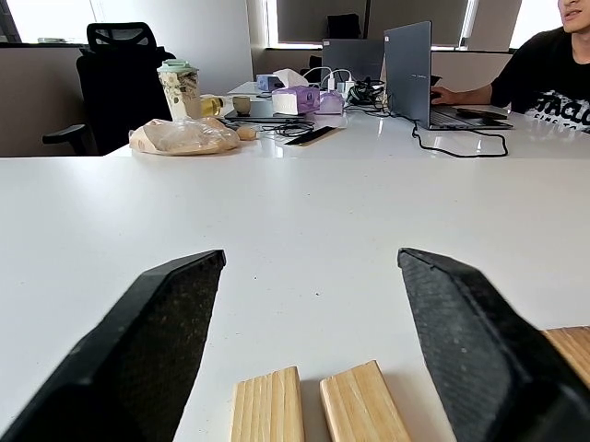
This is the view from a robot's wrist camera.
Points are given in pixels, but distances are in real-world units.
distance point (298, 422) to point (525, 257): 27 centimeters
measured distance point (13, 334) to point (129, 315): 22 centimeters
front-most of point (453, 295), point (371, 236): point (453, 295)
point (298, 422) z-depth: 13 centimeters
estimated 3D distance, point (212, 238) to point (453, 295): 27 centimeters
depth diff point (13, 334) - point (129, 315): 14 centimeters
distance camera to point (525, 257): 27 centimeters
